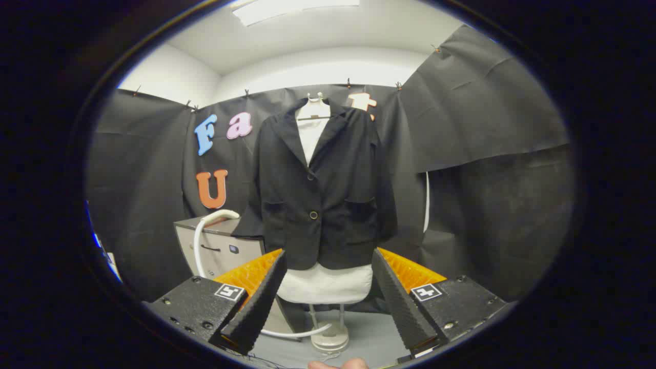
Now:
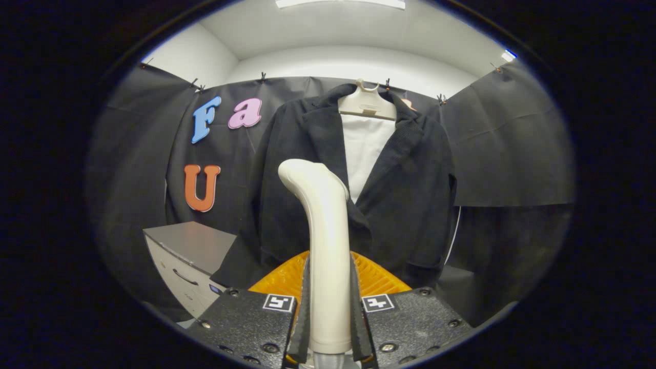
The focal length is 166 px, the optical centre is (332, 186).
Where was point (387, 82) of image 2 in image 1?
[348, 81]
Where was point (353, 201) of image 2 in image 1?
[308, 168]
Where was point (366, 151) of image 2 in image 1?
[311, 140]
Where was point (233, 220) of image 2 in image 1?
[242, 207]
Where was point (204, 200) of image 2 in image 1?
[217, 198]
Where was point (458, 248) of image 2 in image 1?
[435, 213]
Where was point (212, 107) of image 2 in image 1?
[210, 124]
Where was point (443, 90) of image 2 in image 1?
[400, 77]
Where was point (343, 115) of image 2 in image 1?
[298, 121]
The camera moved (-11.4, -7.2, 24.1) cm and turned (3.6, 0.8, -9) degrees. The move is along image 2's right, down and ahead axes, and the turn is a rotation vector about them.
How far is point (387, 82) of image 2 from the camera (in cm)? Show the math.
Match in image 1: (348, 81)
Lens distortion: too large to triangulate
Depth ≈ 80.8 cm
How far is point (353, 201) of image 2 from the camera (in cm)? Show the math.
Match in image 1: (308, 168)
Lens distortion: small
With the camera's turn undone = (308, 168) rotated by (-3.6, -0.8, 9) degrees = (308, 175)
Disparity in x = 308 − 353 = -45 px
Pixels from centre = 308 − 332 = -24 px
Depth = (focal length × move right − pixels from centre × move ahead) / disparity = (166 × (-11.4) − (-24) × 24.1) / (-45) = (-1892.4 − (-578.4)) / (-45) = -1314 / (-45) = 29.2 cm
